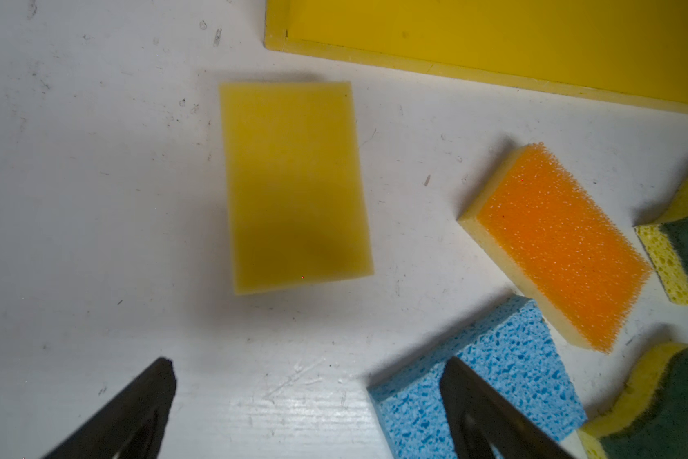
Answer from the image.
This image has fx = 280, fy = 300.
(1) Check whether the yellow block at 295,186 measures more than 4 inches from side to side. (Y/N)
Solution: N.
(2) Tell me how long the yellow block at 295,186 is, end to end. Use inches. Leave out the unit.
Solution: 3.8
